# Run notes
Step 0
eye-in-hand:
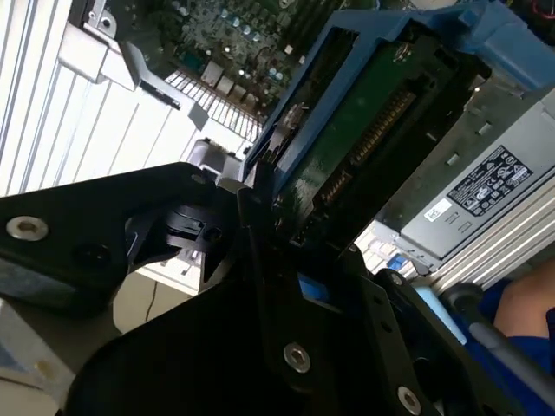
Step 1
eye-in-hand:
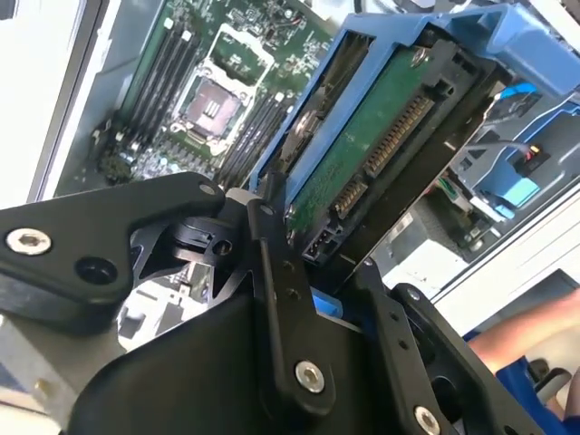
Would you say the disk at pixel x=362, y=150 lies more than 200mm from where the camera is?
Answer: No.
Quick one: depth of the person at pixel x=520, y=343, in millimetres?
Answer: 834mm.
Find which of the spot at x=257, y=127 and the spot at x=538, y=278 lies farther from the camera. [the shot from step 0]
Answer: The spot at x=538, y=278.
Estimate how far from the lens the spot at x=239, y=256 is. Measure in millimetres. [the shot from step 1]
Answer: 106mm.
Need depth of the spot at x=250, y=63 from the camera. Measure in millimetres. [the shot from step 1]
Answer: 403mm.
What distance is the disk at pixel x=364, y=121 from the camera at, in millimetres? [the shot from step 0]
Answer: 97mm.
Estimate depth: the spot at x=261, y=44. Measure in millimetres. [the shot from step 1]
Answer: 390mm.
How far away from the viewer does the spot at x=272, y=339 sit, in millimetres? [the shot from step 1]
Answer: 67mm.
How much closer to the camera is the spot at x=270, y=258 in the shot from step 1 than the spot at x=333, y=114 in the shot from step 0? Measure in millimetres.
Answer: 27mm.
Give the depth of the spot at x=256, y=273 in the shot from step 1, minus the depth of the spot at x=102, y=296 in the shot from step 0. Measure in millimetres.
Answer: 25mm.
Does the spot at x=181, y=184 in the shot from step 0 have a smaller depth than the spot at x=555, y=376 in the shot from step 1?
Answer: Yes.
